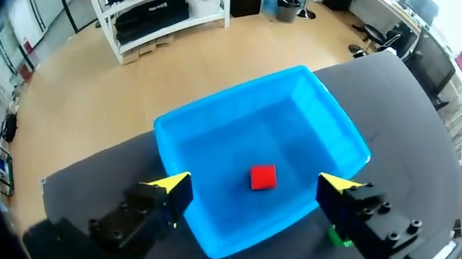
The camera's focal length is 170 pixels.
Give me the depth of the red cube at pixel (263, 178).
19.9 centimetres.

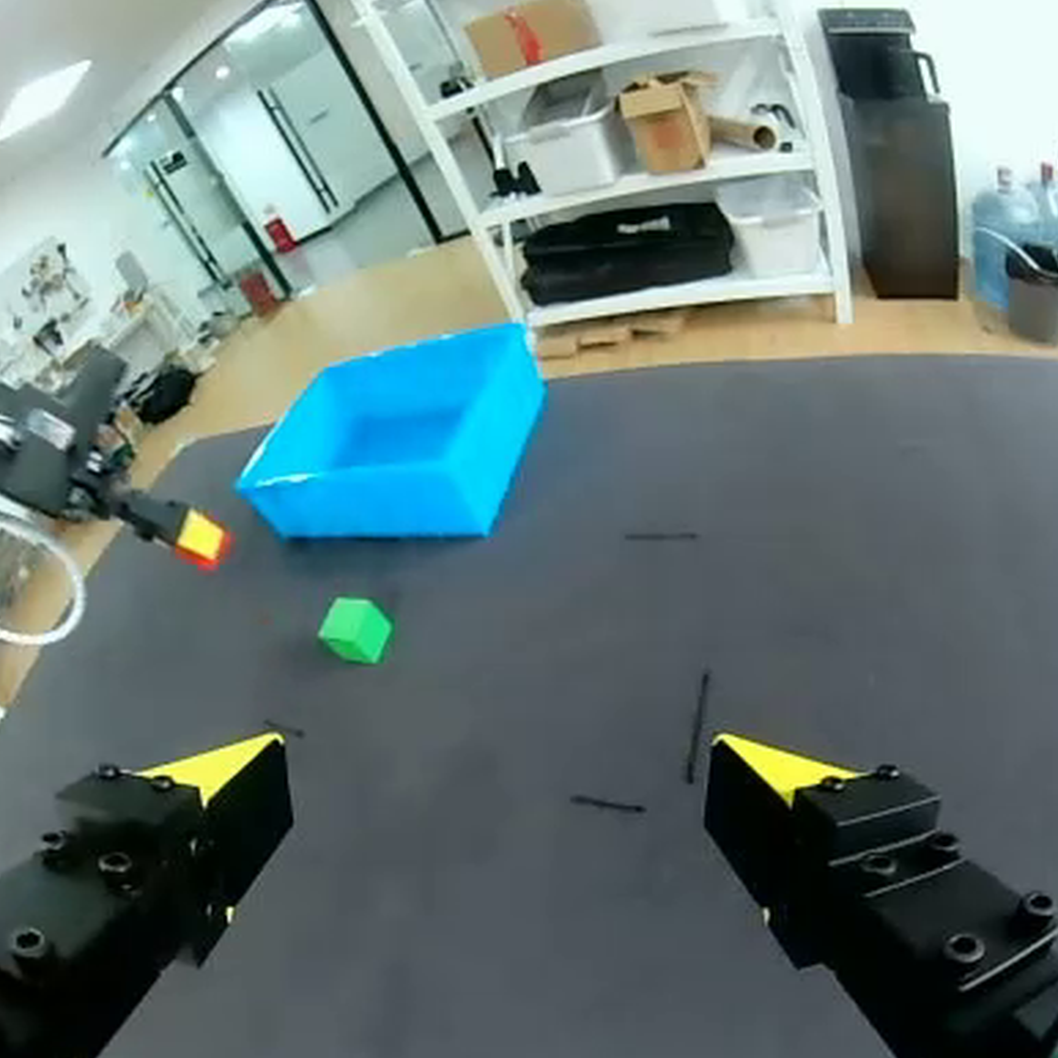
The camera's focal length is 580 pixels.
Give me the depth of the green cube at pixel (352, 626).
35.6 centimetres.

